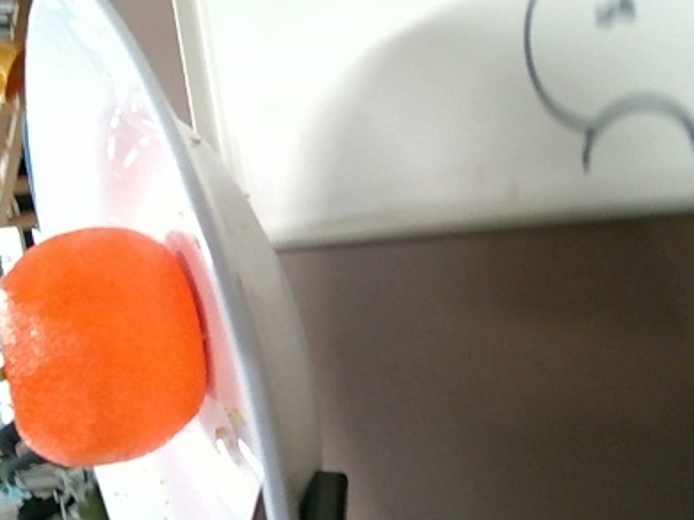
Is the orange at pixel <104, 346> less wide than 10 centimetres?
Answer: yep
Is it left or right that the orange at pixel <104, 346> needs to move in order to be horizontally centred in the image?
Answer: right
